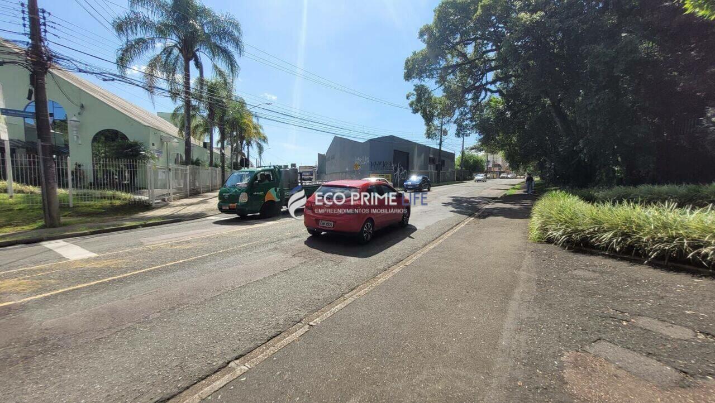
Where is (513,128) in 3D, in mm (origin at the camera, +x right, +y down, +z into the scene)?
(12666, -5981, 24078)

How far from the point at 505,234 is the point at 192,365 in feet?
27.0

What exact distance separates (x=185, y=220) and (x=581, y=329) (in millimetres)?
12661

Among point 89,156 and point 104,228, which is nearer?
point 104,228

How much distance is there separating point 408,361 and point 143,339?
8.64 ft

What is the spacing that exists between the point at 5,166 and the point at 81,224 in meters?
6.18

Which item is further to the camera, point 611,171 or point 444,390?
point 611,171

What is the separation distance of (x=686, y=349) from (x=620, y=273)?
2.50 meters

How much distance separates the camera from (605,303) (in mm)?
3812

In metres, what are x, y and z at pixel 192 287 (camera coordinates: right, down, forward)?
(-2.44, 1.28, 4.38)

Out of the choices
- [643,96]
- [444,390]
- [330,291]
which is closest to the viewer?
[444,390]

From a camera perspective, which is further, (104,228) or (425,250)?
(104,228)

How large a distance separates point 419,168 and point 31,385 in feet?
139

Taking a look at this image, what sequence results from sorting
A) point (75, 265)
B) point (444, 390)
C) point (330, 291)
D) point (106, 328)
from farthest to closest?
point (75, 265) → point (330, 291) → point (106, 328) → point (444, 390)

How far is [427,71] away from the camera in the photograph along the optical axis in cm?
2069

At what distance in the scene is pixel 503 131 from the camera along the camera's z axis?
23.8 meters

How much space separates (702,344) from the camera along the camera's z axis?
9.29ft

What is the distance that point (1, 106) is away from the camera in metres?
12.3

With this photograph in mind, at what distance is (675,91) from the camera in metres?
13.6

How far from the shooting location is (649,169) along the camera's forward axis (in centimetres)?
1371

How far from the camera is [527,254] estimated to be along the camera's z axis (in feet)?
20.7

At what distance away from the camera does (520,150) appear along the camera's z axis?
1050 inches

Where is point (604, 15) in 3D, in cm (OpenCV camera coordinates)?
(1156, -871, 1387)
